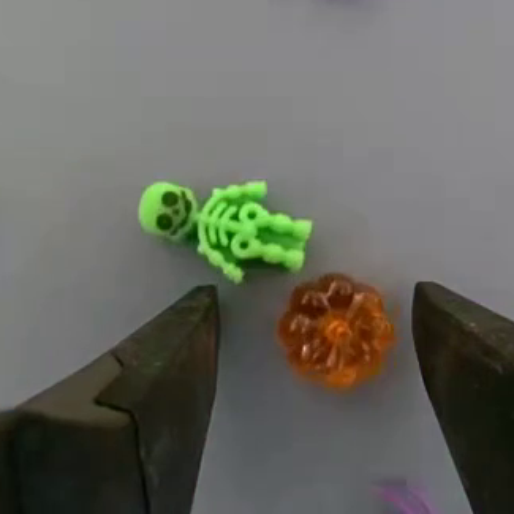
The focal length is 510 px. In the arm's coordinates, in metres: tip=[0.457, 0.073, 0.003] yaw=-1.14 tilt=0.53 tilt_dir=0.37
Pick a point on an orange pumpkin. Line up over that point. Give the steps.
Orange pumpkin: at (337, 326)
Going straight down, the gripper lands at: (315, 317)
Gap right in the picture ≈ 0.004 m
Gap up in the picture ≈ -0.002 m
Picture right, in the arm's axes = (cos(yaw), sin(yaw)) = (cos(-1.14), sin(-1.14)) = (0.418, -0.909)
Picture up, in the arm's axes = (-sin(yaw), cos(yaw)) = (0.909, 0.418)
Move = gap right × picture right + gap up × picture up = 0.004 × (0.418, -0.909) + (-0.002) × (0.909, 0.418) = (0.000, -0.004) m
Target = tip + move = (0.457, 0.073) + (0.000, -0.004) = (0.457, 0.069) m
Length of the move = √(0.000² + (-0.004)²) = 0.004 m
Lined up before moving (within 0.02 m)? 0.004 < 0.02, so yes
